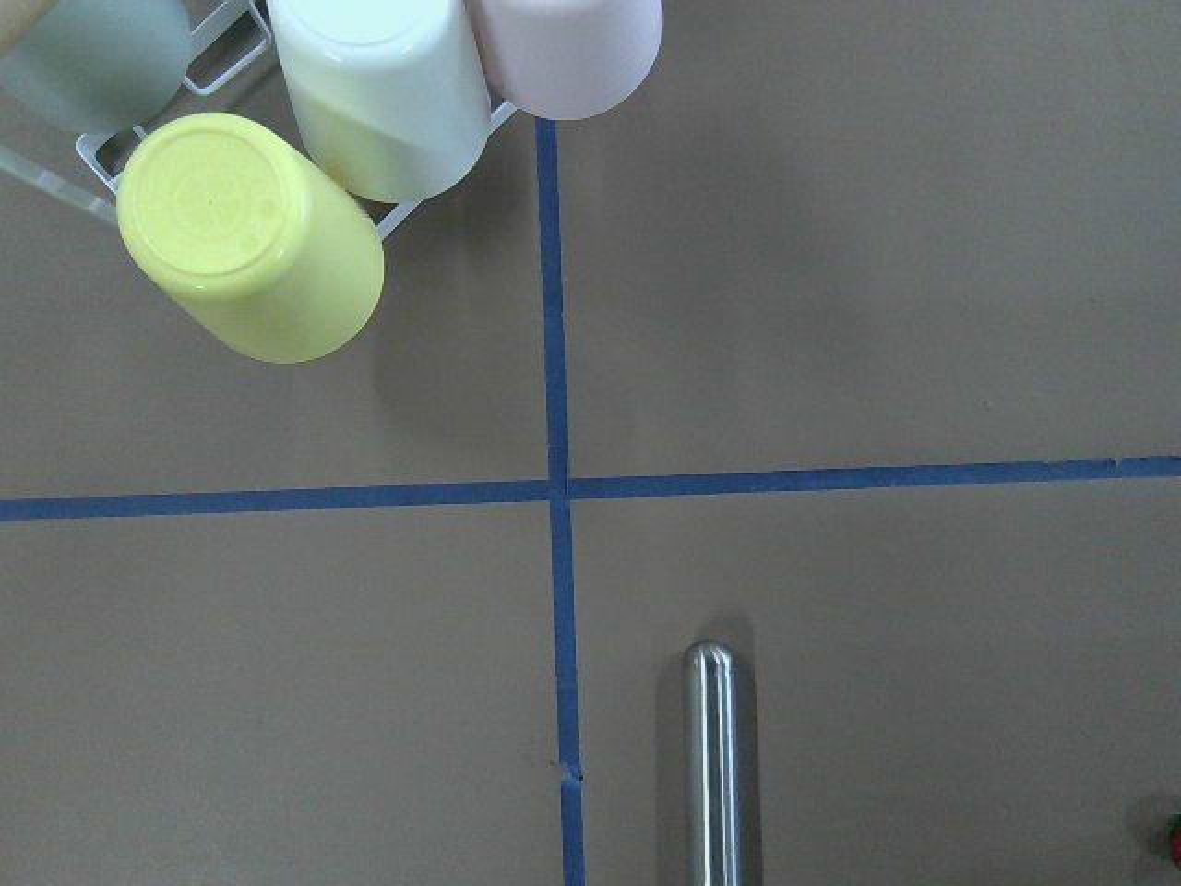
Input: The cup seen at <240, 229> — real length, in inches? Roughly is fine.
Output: about 4 inches
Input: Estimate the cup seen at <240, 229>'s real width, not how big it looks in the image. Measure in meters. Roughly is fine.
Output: about 0.06 meters
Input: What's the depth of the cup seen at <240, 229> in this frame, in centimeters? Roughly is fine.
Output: about 25 centimeters
